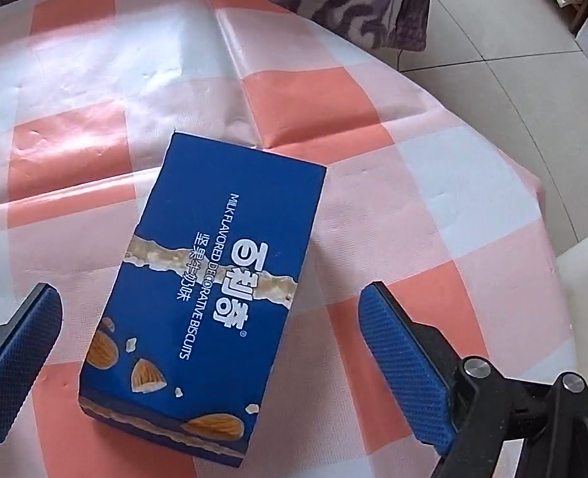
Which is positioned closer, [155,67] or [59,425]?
[59,425]

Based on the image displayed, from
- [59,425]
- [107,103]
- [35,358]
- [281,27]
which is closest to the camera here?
[35,358]

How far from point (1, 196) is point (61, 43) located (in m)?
0.10

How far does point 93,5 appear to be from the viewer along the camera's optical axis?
17.8 centimetres

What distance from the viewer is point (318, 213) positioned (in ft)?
0.48

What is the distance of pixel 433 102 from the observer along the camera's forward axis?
17.9cm

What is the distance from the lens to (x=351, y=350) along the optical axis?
130mm

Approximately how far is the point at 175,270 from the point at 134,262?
0.01 metres

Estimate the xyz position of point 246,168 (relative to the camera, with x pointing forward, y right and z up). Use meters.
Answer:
(0.125, -0.015, 0.023)

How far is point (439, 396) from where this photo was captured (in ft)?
0.25

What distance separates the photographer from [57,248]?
12.7 centimetres

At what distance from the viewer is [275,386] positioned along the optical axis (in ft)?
0.41

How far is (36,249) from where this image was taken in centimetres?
12.5

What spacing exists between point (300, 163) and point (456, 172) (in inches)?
3.11

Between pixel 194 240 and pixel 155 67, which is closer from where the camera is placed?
pixel 194 240

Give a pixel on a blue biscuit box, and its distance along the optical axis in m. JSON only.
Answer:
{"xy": [212, 295], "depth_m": 0.113}

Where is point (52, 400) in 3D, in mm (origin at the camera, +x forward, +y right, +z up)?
(113, -83, -63)

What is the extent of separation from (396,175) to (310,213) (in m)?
0.06
